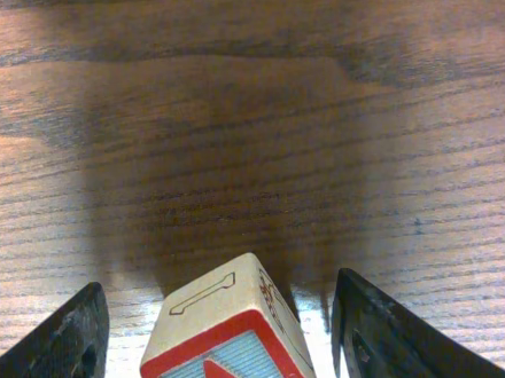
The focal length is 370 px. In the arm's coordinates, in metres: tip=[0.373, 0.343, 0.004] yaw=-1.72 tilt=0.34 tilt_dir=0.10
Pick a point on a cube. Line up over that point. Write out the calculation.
Cube: at (226, 336)
Where the gripper would land: (210, 311)
Gap right in the picture: about 0.005 m
Gap up in the picture: about 0.004 m
Picture right, in the arm's axes = (cos(yaw), sin(yaw)) = (cos(-1.72), sin(-1.72)) = (-0.149, -0.989)
Picture up, in the arm's axes = (-sin(yaw), cos(yaw)) = (0.989, -0.149)
Move = gap right * picture right + gap up * picture up = 0.005 * (-0.149, -0.989) + 0.004 * (0.989, -0.149) = (0.003, -0.006) m
Target = tip + move = (0.373, 0.343) + (0.003, -0.006) = (0.376, 0.337) m
Length of the move = sqrt(0.003^2 + (-0.006)^2) = 0.007 m
Already lined up (within 0.02 m)? 0.007 < 0.02, so yes
